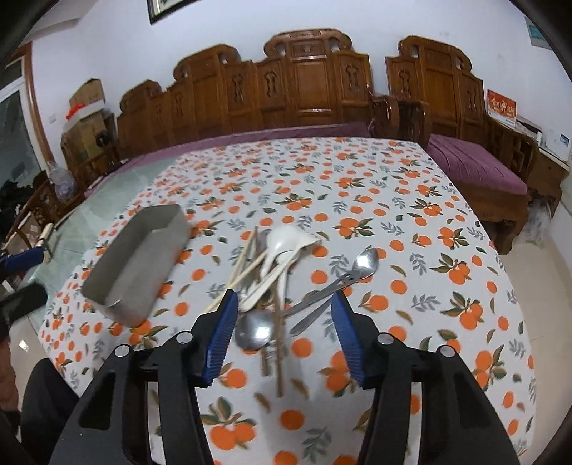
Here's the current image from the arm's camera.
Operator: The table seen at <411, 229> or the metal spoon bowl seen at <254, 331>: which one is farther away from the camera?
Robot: the table
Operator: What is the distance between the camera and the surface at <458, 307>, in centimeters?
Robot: Around 19.2 cm.
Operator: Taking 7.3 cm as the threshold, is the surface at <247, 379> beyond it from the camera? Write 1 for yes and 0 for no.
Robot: 1
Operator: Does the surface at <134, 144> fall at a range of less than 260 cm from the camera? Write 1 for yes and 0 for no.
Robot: 1
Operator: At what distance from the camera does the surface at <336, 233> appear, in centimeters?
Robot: I'd say 31.3 cm.
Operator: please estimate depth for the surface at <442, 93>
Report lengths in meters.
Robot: 0.833 m or so.
